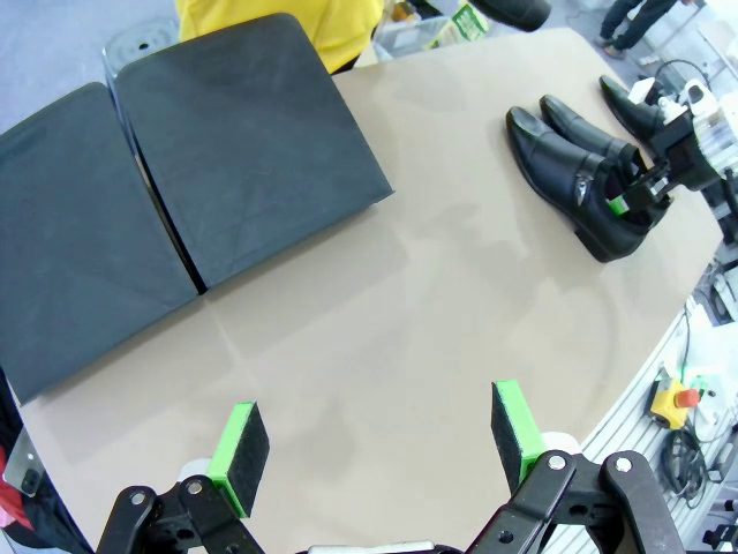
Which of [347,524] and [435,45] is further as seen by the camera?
[435,45]

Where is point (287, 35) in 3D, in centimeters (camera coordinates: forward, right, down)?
(40.1, -9.1, -27.3)

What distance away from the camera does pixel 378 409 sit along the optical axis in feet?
1.39

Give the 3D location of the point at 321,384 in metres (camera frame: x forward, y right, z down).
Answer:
(0.417, -0.050, 0.103)

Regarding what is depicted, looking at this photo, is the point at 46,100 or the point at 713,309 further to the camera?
the point at 713,309

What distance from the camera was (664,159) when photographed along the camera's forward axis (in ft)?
1.35

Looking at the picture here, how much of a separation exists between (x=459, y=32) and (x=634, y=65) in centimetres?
166.6

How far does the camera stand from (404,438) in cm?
42.1

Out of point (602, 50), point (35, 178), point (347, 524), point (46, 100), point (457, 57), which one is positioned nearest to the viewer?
point (35, 178)

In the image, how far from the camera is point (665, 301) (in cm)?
58.0

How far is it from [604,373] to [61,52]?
2.21 meters

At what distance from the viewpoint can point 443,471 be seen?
1.375ft

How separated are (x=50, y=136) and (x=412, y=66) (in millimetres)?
506

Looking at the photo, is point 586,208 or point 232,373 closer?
point 232,373

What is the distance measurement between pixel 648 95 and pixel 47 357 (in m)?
0.71

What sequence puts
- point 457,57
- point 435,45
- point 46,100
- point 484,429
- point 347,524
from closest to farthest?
1. point 347,524
2. point 484,429
3. point 457,57
4. point 46,100
5. point 435,45

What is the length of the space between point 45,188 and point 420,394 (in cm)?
43.8

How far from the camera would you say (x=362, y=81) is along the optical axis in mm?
549

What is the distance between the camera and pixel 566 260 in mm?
545

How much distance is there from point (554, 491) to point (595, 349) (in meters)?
0.51

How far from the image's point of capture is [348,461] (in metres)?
0.40

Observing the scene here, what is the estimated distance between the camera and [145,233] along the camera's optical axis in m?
0.34

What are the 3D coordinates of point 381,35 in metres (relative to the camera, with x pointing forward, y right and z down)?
(1.620, 0.049, -1.088)
